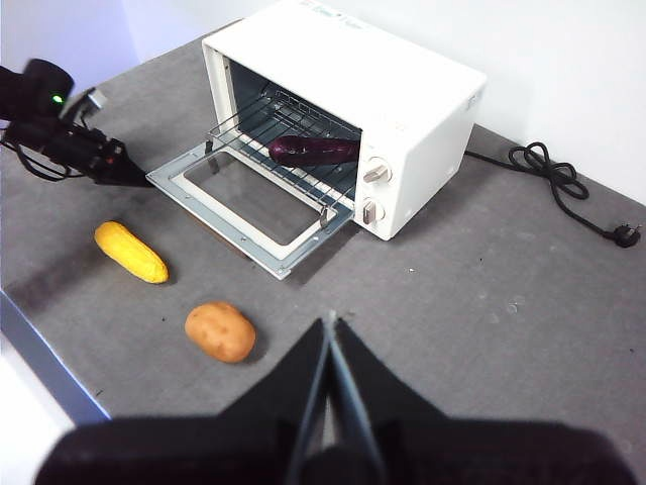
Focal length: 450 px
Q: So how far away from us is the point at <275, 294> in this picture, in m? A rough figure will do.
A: 0.64
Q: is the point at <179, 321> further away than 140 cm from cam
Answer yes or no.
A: No.
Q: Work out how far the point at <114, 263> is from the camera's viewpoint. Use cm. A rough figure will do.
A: 66
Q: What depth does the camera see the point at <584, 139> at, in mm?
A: 776
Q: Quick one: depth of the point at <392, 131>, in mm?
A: 549
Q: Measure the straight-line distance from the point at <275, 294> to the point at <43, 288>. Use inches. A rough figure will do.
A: 12
